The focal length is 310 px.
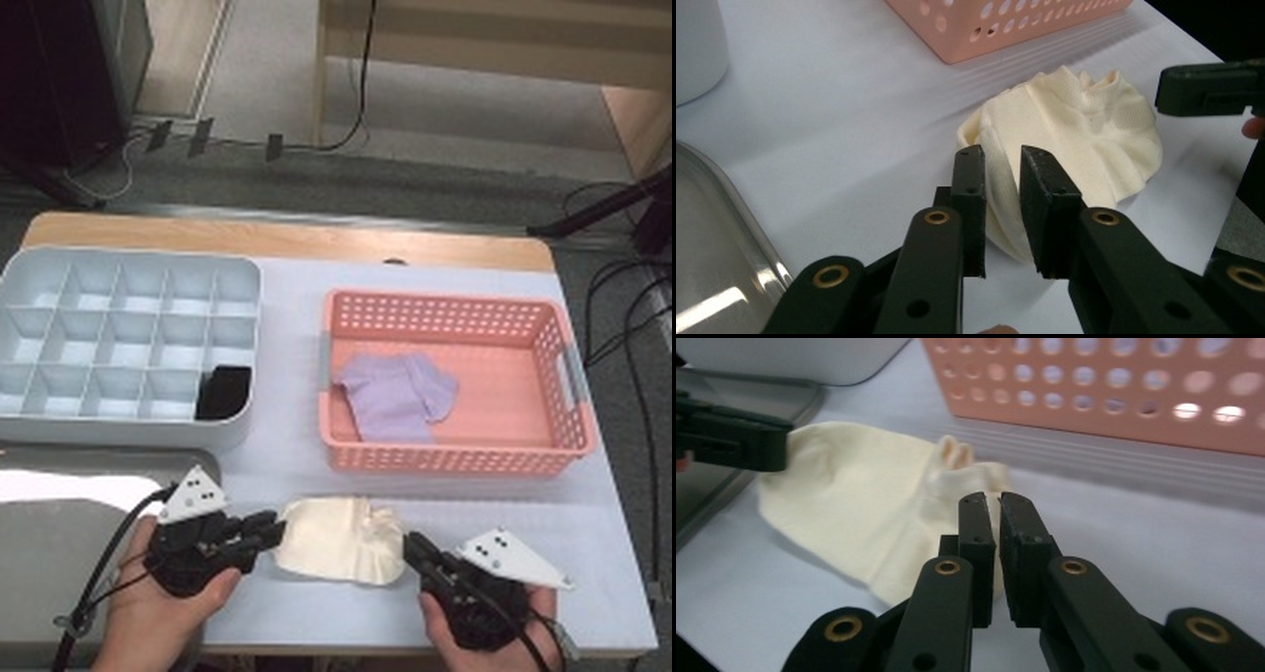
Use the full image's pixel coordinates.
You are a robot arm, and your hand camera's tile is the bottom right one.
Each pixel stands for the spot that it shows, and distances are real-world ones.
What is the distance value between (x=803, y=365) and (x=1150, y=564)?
0.299m

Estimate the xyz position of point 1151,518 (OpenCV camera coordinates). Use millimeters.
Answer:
(79, 6, 135)

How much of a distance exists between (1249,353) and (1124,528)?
76mm

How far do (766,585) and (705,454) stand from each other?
0.234ft

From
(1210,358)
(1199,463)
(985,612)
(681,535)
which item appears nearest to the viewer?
(985,612)

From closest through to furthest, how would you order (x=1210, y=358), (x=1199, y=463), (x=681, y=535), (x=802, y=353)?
1. (x=1210, y=358)
2. (x=1199, y=463)
3. (x=681, y=535)
4. (x=802, y=353)

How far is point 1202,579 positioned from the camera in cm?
11.6

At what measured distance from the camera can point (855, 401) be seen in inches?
10.08

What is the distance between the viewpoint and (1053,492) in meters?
0.156

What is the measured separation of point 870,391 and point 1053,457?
0.172 m

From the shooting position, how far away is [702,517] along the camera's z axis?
0.205 m

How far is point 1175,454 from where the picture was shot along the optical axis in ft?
0.498

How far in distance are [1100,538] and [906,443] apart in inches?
4.49

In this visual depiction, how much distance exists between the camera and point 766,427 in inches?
5.96

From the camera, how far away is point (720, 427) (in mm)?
140

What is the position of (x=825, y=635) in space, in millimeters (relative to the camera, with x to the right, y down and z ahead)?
(-26, 23, 54)

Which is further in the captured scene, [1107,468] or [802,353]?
[802,353]

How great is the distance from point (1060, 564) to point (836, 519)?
0.133 meters

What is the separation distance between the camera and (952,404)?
0.654ft

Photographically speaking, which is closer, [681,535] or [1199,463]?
[1199,463]

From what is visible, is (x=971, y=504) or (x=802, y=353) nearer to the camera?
(x=971, y=504)

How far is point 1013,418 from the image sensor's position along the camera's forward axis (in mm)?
186

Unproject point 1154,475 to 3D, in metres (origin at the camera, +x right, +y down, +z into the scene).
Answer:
(0.088, -0.014, 0.148)
